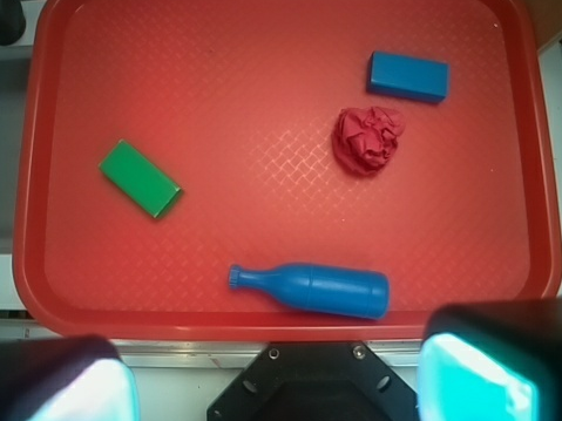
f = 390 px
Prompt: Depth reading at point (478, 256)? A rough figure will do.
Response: 11 inches

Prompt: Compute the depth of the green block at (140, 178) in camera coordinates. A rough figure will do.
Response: 11 inches

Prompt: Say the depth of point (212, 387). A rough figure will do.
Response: 11 inches

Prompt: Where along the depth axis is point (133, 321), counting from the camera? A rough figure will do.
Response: 11 inches

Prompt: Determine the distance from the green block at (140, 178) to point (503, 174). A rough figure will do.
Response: 11 inches

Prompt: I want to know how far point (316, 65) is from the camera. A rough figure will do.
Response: 12 inches

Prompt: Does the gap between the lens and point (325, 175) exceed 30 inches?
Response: nope

